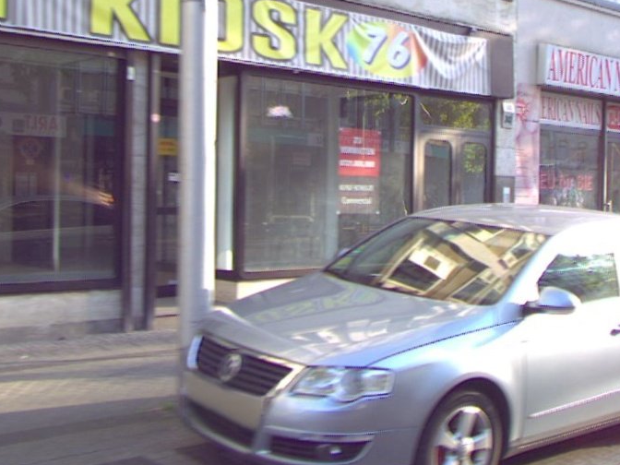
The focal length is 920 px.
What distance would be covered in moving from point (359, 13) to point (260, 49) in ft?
5.18

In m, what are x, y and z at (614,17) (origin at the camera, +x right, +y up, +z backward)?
(4.97, 3.40, -15.08)

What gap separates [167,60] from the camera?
9.77 metres

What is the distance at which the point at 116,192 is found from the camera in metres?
8.70

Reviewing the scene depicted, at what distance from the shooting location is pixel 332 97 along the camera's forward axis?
41.2 ft

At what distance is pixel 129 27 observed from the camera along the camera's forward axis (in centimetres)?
863

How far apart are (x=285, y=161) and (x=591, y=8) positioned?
561 cm

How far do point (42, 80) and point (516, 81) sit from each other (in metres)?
7.49

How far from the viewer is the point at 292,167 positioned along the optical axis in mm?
13031

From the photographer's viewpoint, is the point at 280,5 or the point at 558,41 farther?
the point at 558,41

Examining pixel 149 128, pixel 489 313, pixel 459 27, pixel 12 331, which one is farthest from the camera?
pixel 149 128

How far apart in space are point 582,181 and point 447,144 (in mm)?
3088

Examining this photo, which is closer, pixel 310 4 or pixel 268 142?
pixel 310 4

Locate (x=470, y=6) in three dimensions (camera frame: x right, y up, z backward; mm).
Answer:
(2131, 2902, -12232)

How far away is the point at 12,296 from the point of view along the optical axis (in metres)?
8.09

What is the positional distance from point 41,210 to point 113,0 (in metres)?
7.08

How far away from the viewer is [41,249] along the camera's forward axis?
1473 cm

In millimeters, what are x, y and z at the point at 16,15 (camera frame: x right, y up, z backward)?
(-2566, 1825, -7849)

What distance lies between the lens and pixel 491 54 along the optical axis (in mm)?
12296

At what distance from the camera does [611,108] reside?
15.6 m

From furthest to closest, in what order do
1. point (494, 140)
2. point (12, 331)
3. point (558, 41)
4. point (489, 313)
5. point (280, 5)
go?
point (558, 41), point (494, 140), point (280, 5), point (12, 331), point (489, 313)

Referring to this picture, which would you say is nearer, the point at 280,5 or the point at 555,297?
the point at 555,297

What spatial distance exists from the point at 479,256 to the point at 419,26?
5.31 meters
